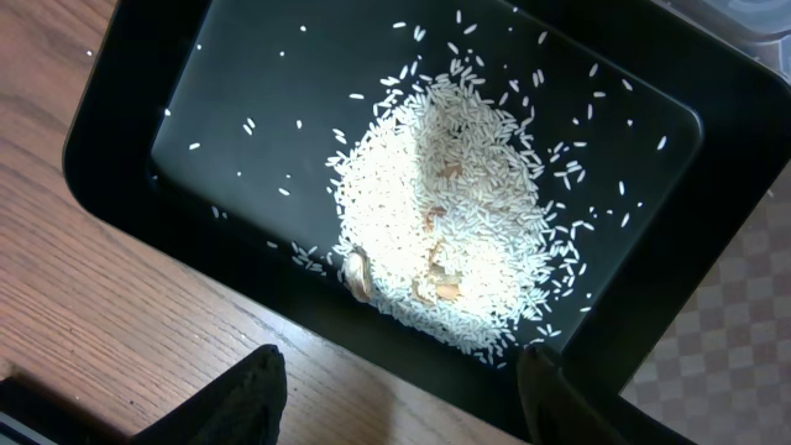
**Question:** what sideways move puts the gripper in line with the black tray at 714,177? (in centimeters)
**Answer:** Looks like 14.9 cm right.

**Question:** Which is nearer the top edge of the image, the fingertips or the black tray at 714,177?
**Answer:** The black tray at 714,177 is closer to the top edge than the fingertips.

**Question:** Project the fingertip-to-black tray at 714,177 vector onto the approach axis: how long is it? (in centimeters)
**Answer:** About 10.7 cm, forward only.

